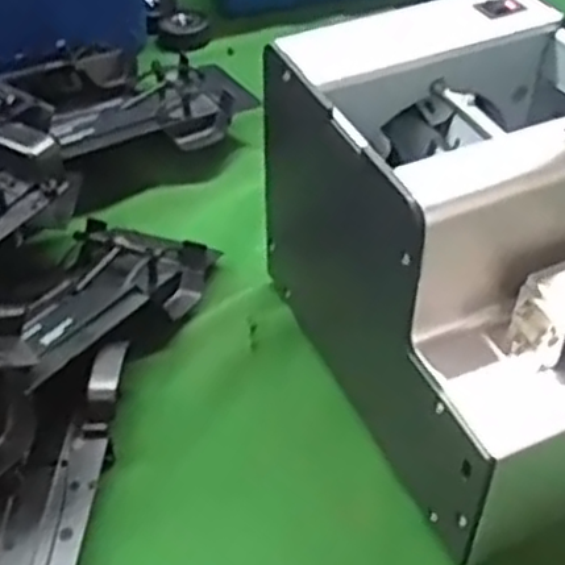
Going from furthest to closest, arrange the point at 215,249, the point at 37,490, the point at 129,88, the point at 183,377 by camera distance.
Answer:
the point at 129,88, the point at 215,249, the point at 183,377, the point at 37,490

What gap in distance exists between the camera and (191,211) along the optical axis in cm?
49.6

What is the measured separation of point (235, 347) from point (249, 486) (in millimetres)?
78

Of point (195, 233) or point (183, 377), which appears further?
point (195, 233)

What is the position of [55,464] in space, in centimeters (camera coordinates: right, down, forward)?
(-9.4, 7.5, 37.0)

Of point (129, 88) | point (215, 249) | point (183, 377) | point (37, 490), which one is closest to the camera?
point (37, 490)

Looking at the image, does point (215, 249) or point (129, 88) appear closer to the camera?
point (215, 249)

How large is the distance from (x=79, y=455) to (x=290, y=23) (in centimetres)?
40.1

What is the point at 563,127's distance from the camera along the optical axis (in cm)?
31.5

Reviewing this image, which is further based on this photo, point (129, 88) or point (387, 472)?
point (129, 88)

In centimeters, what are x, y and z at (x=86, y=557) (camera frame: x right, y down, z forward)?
(-7.7, 10.7, 35.1)

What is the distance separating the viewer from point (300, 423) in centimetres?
39.9

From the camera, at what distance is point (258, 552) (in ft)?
1.170

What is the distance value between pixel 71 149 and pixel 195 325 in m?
0.130

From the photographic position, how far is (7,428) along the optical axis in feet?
1.136

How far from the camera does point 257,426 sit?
1.292 feet

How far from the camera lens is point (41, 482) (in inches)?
14.35

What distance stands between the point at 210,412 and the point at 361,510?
0.080 meters

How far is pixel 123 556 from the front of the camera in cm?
35.3

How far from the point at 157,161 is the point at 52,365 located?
0.198 metres

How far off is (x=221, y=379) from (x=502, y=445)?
5.99 inches

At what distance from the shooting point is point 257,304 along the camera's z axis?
0.452 meters

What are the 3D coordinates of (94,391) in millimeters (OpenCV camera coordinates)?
(-80, 46, 376)
